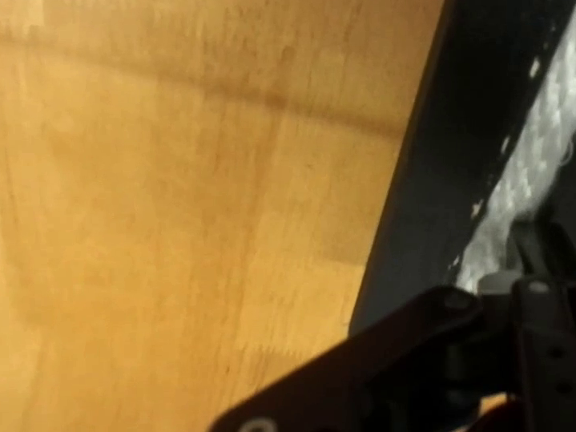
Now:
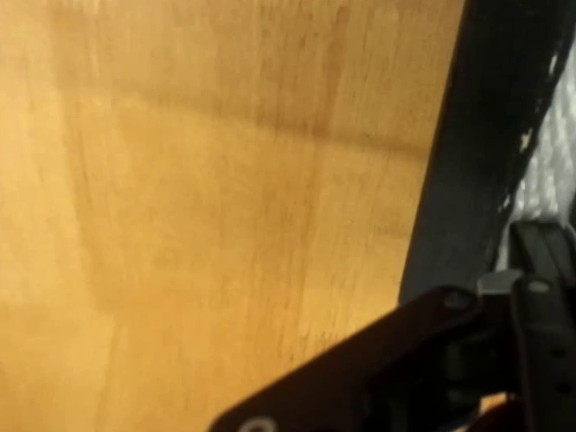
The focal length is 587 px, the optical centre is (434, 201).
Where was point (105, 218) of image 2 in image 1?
[33, 237]
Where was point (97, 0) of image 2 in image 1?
[27, 25]
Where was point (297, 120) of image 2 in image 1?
[239, 150]
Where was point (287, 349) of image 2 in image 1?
[223, 360]
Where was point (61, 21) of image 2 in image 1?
out of view
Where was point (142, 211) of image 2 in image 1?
[74, 231]
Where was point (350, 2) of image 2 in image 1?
[295, 42]
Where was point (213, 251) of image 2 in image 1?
[149, 269]
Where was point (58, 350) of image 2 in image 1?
out of view
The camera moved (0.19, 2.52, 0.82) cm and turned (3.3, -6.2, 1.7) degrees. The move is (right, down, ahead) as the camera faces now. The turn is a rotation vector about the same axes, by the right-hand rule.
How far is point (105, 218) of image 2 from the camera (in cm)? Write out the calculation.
Same point in image 1: (33, 237)
Lens distortion: small
Without the rotation = (33, 237) rotated by (-3.3, 6.2, -1.7) degrees = (120, 278)
Parallax in y = 278 − 218 = 60 px
Pixels from centre = 278 − 201 = 77 px
Depth = (focal length × move down − pixels from centre × move ahead) ÷ parallax = (587 × 2.52 − 77 × 0.82) ÷ 60 = (1479.24 − 63.14) ÷ 60 = 1416.1 ÷ 60 = 23.6 cm
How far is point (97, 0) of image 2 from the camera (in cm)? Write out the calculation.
Same point in image 1: (27, 25)
Lens distortion: small
Without the rotation = (27, 25) rotated by (-3.3, 6.2, -1.7) degrees = (116, 82)
Parallax in y = 82 − 0 = 82 px
Pixels from centre = 82 − 201 = -119 px
Depth = (focal length × move down − pixels from centre × move ahead) ÷ parallax = (587 × 2.52 − (-119) × 0.82) ÷ 82 = (1479.24 − (-97.58)) ÷ 82 = 1576.82 ÷ 82 = 19.2 cm
